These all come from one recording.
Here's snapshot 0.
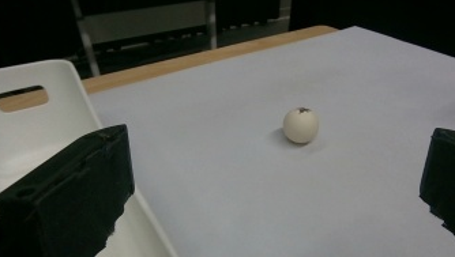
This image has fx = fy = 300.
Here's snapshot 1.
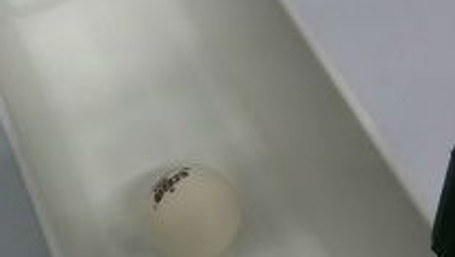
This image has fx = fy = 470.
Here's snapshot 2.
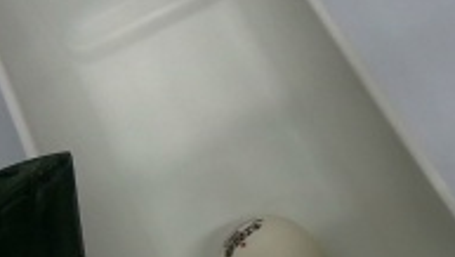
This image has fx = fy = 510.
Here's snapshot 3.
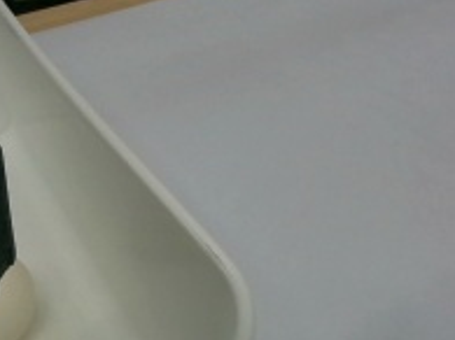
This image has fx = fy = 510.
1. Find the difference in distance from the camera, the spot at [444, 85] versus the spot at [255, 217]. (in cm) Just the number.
9.3
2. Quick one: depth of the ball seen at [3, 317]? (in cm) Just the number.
17.4
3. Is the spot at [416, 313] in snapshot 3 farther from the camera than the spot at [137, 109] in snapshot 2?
nope
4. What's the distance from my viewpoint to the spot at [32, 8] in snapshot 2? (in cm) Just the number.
24.3
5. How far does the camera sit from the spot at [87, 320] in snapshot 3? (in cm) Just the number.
20.0
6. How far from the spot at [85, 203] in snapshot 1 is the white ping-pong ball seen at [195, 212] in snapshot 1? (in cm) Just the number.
6.3
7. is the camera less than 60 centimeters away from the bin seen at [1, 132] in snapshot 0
yep
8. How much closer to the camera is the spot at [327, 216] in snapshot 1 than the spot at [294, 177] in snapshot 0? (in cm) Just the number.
8.7
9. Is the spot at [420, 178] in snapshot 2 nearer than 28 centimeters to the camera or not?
yep
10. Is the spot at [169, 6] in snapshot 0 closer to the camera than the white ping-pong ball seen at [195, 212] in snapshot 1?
nope
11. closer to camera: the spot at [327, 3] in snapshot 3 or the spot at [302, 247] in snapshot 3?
spot at [302, 247] in snapshot 3
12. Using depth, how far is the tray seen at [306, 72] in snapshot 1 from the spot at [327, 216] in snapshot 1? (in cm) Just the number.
7.4
